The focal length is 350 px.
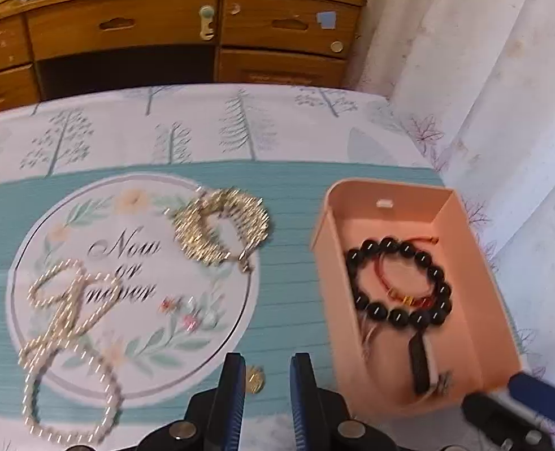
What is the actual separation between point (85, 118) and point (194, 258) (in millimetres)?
246

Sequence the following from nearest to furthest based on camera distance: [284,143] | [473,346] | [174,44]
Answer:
[473,346] → [284,143] → [174,44]

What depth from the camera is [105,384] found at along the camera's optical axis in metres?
0.186

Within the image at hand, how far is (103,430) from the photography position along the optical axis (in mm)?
165

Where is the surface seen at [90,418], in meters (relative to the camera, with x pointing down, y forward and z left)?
(0.117, 0.169, 0.118)

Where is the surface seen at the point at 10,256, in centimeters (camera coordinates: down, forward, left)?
(1.8, 23.0, 22.5)

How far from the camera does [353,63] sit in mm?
835

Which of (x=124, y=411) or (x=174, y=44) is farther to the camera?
(x=174, y=44)

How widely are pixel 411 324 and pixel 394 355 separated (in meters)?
0.031

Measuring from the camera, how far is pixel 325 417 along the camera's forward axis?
0.080 m

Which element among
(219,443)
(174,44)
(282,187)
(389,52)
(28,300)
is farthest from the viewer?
(174,44)

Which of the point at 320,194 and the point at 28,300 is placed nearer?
the point at 28,300

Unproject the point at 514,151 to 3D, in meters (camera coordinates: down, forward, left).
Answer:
(-0.116, 0.405, -0.334)

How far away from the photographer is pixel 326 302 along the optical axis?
24.4 centimetres

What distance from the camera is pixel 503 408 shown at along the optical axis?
0.389 ft

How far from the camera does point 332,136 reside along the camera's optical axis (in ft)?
1.273

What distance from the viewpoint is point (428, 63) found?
1.762 feet

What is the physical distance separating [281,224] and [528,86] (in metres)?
0.382

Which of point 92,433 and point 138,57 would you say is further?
point 138,57

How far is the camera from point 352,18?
0.756 metres

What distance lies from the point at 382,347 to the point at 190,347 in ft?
0.442

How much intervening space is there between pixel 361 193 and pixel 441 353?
144 millimetres

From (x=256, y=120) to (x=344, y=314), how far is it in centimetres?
25.9
